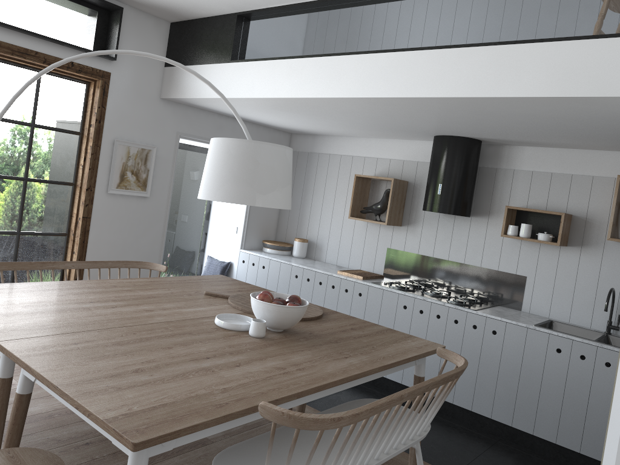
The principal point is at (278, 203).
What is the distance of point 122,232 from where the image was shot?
189 inches

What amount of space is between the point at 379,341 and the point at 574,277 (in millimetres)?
2309

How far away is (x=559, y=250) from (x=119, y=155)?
379 centimetres

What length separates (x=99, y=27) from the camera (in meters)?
4.52

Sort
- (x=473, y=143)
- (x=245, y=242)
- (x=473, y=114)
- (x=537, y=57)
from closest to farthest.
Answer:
(x=537, y=57), (x=473, y=114), (x=473, y=143), (x=245, y=242)

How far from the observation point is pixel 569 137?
388cm

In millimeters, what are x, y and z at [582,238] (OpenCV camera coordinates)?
(2428, 280, 4277)

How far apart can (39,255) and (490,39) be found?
3.71m

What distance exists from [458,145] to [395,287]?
135 cm

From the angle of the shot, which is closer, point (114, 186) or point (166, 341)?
point (166, 341)

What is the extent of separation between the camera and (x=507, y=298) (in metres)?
4.62

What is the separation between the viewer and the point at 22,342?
2.10 meters

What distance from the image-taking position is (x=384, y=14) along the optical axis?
3504mm

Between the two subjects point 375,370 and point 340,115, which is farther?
point 340,115

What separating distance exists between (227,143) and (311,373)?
1056 millimetres

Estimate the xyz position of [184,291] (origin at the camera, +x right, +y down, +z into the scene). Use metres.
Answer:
(-0.60, 0.56, 3.42)

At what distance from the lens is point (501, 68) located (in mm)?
2909

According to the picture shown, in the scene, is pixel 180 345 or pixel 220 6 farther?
pixel 220 6

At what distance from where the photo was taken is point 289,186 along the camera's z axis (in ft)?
8.19

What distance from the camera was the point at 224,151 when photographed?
94.2 inches

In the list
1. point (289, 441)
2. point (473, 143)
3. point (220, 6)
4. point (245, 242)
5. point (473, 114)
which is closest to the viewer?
point (289, 441)

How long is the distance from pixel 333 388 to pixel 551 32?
215 centimetres

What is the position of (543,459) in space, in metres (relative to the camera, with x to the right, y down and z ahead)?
(1.88, 1.81, 3.78)
